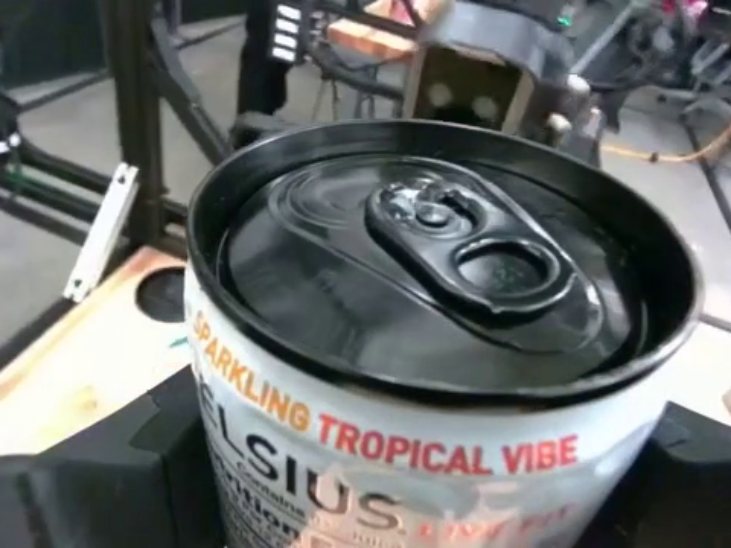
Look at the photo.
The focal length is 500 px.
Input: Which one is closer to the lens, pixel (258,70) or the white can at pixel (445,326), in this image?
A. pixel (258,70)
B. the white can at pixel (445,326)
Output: B
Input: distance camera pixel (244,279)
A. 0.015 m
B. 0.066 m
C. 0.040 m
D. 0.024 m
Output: B
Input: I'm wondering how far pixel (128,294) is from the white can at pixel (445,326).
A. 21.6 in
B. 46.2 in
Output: A
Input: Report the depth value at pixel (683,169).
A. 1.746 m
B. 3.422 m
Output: B
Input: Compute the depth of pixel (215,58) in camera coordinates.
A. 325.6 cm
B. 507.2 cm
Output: A
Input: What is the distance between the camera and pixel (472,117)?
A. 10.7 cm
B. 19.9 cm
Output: B
